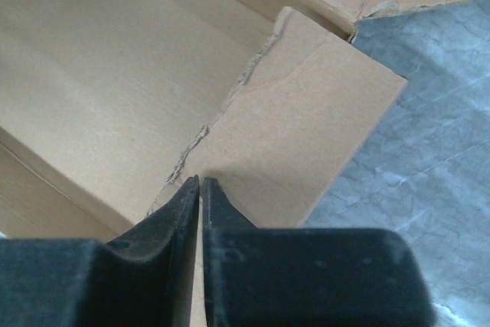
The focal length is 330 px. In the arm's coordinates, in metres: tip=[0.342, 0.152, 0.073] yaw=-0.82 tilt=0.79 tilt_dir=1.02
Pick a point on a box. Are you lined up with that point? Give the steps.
Box: at (130, 77)
Going straight down, the gripper lands at: (231, 162)
Error right in the picture ~ -0.068 m
Error up in the picture ~ 0.056 m
Picture right, in the arm's axes = (cos(yaw), sin(yaw)) = (cos(-0.82), sin(-0.82)) = (0.682, -0.731)
Picture up, in the arm's axes = (-sin(yaw), cos(yaw)) = (0.731, 0.682)
Move = error right * picture right + error up * picture up = -0.068 * (0.682, -0.731) + 0.056 * (0.731, 0.682) = (-0.005, 0.088) m
New position = tip + move = (0.342, 0.152) + (-0.005, 0.088) = (0.337, 0.240) m
Distance to move = sqrt((-0.005)**2 + 0.088**2) = 0.088 m
Lined up (within 0.02 m)? 0.088 >= 0.02, so no
